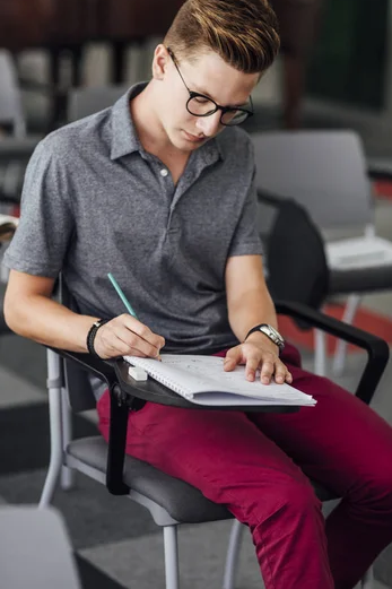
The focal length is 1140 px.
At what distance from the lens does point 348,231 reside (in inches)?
148

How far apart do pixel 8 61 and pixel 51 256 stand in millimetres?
3186

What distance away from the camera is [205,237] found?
2.06m

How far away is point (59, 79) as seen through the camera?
7.90 m

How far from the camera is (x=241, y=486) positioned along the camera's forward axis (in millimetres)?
1739

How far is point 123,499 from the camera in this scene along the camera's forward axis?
2.81 meters

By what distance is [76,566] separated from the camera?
946mm

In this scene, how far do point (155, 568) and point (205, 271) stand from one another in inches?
29.2

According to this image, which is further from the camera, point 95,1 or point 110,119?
point 95,1

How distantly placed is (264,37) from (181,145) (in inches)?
9.1

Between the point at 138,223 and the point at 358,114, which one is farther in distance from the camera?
the point at 358,114

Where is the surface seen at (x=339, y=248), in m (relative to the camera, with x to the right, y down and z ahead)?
(0.43, -0.14, 3.40)

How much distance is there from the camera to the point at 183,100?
188cm

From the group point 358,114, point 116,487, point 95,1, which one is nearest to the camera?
point 116,487

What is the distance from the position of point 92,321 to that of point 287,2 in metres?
5.97

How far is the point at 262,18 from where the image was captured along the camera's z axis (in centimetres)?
185

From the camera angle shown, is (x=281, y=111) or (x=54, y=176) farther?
(x=281, y=111)

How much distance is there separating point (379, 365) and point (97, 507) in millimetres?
987

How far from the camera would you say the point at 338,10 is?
897 centimetres

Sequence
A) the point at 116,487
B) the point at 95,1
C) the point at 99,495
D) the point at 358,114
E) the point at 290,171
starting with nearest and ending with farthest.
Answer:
the point at 116,487
the point at 99,495
the point at 290,171
the point at 95,1
the point at 358,114

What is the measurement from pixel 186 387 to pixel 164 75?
0.57 meters

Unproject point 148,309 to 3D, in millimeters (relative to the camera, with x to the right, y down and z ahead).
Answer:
(-84, 26, 2015)

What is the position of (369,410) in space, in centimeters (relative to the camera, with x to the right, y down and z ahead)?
(30, 20, 198)
